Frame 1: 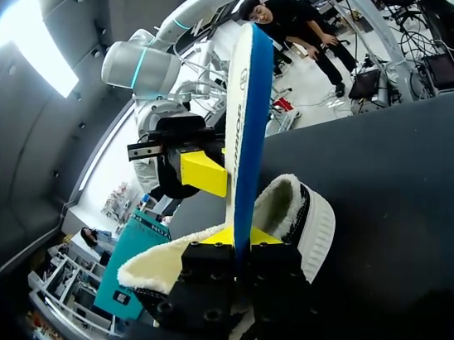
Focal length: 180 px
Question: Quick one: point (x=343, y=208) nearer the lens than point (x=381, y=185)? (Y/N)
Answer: N.

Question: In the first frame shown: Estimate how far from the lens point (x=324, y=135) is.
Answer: Looks like 8.0 in.

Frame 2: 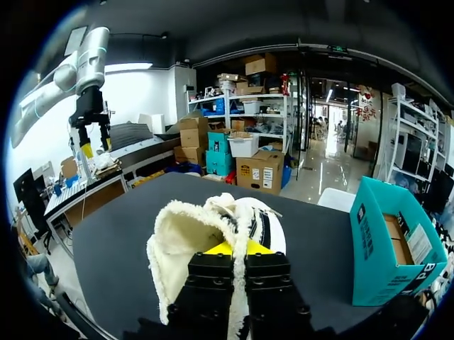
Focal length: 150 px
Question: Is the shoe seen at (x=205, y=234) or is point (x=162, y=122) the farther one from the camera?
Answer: Point (x=162, y=122), by depth.

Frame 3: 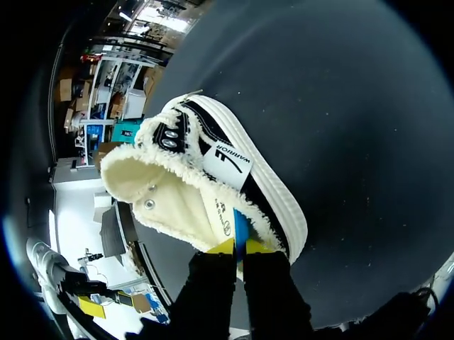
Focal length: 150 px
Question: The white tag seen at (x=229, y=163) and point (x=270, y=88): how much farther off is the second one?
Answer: By about 0.9 in.

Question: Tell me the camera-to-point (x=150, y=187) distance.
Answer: Point (x=150, y=187) sits about 5.2 in away.

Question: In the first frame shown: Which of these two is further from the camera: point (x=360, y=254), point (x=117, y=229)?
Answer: That would be point (x=117, y=229).

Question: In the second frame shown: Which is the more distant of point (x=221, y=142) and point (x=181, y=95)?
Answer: The more distant is point (x=181, y=95).

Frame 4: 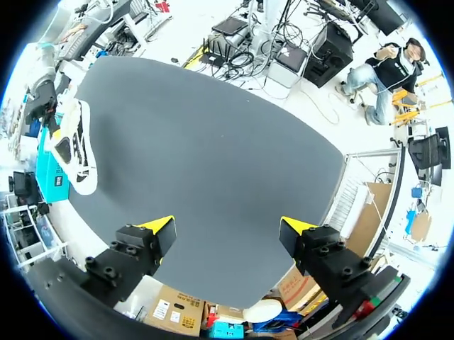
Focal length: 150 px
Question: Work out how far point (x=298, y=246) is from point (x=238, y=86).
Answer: ~46.2 in

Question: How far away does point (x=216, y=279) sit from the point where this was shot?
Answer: Roughly 15.1 in from the viewpoint.

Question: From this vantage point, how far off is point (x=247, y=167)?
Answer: Its depth is about 15.0 in.

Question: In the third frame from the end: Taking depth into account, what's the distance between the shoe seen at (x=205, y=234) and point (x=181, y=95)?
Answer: Somewhere around 152.5 in.

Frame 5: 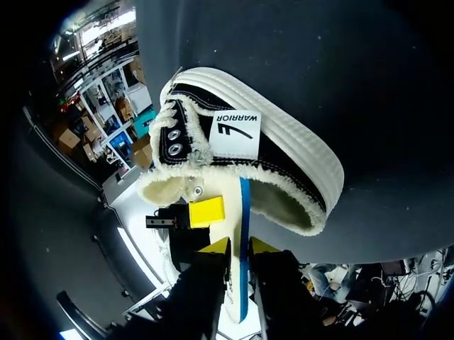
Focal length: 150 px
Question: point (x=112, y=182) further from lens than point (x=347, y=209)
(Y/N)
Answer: Y.

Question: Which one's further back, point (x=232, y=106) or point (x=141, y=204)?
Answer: I think point (x=141, y=204).

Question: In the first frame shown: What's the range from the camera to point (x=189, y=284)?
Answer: Estimated at 2.5 in.

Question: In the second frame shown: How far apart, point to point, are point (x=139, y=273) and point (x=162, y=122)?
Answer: About 124.7 in, straight-line.

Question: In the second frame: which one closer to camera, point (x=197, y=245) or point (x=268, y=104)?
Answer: Going with point (x=197, y=245).

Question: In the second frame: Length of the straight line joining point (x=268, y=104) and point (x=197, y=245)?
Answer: Just about 110.3 in.

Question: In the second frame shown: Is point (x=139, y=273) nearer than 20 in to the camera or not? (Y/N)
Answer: Y.

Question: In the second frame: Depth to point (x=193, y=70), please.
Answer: Looks like 120.3 in.

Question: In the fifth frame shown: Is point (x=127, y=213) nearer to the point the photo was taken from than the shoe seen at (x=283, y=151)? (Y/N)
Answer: N.

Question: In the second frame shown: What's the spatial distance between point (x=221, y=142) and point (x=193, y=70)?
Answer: Straight line: 119.6 in.

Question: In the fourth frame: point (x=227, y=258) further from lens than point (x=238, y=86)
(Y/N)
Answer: N.

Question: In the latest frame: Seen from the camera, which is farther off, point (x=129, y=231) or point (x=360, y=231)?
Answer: That's point (x=129, y=231).

